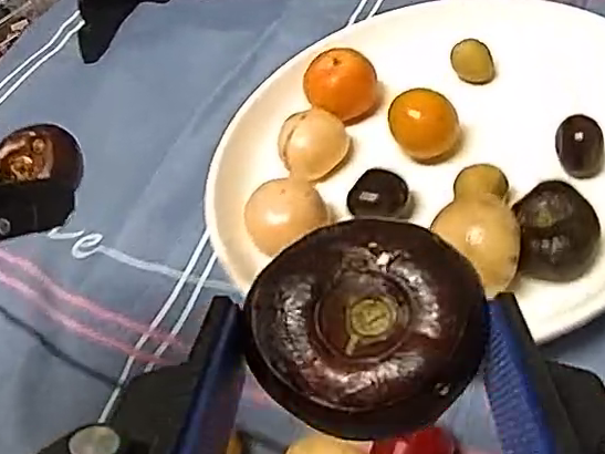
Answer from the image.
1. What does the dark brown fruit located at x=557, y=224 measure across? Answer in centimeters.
~3.6 cm
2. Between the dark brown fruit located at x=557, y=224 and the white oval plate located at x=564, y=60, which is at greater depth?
the white oval plate
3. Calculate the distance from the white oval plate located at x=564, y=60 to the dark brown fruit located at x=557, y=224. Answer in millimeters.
~135 mm
